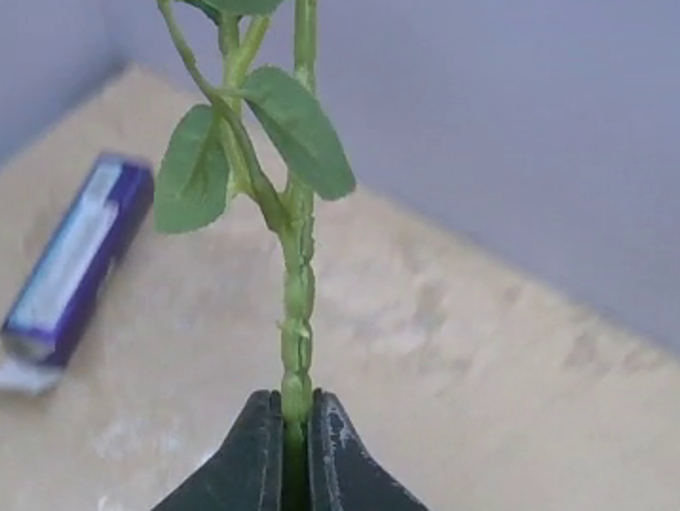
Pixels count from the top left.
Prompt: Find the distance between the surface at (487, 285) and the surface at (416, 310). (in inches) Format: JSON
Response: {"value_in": 2.5}

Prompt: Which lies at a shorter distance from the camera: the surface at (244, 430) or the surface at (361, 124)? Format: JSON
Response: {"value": "surface at (244, 430)"}

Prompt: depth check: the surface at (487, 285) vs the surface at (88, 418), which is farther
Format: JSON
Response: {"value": "surface at (487, 285)"}

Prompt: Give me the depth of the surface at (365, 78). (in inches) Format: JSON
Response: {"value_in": 23.3}

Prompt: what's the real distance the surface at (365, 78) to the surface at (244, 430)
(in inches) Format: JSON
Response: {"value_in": 19.8}

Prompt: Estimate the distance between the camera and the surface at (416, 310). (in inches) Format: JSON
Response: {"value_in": 23.7}

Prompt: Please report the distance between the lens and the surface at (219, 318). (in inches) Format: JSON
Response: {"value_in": 23.2}

